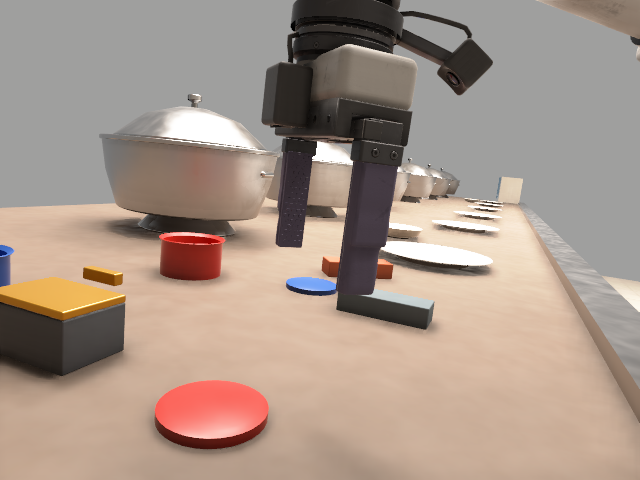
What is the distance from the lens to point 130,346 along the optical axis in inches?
18.39

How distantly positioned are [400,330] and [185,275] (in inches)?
13.83

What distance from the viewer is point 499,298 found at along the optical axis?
32.69 inches

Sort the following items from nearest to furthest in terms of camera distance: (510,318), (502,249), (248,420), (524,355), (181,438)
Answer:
(181,438)
(248,420)
(524,355)
(510,318)
(502,249)

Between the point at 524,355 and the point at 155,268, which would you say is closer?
the point at 524,355

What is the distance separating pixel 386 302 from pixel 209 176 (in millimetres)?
570

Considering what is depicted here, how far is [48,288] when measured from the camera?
0.440 m

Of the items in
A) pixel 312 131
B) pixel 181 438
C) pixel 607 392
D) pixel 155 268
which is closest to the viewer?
pixel 312 131

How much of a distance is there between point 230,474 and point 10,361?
25.2 cm

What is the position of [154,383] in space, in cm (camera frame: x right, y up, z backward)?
(-14.4, -12.5, -39.8)

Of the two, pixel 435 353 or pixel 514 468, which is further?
pixel 435 353

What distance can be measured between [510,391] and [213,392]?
0.950 feet

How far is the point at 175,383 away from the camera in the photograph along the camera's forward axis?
402mm

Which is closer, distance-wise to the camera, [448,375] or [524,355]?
[448,375]

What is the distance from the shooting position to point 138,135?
103.8 centimetres

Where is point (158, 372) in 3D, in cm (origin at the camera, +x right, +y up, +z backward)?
(-14.8, -12.1, -41.8)

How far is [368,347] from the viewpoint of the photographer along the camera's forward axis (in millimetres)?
531

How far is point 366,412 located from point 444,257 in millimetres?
850

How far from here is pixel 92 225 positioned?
113.7 cm

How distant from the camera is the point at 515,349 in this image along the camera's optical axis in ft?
1.890

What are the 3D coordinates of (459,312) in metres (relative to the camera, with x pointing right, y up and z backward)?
(0.218, -0.113, -0.714)

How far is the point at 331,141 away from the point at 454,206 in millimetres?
3656

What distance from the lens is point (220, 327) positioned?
0.545 meters
